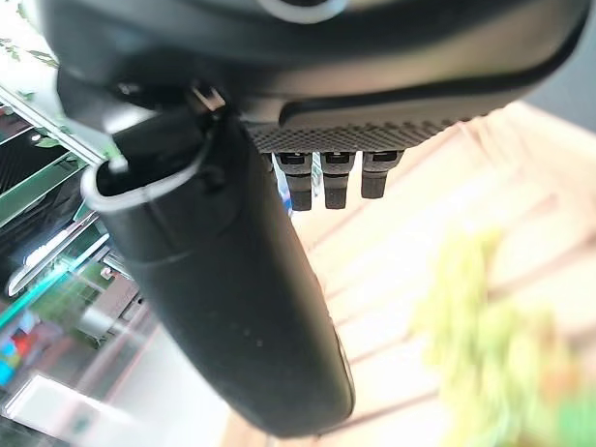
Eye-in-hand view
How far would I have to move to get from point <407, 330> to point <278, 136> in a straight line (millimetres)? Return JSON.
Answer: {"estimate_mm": 329}
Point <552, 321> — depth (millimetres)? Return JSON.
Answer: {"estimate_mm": 227}
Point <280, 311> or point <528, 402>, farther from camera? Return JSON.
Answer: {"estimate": "point <528, 402>"}
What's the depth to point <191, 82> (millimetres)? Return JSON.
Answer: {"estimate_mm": 51}
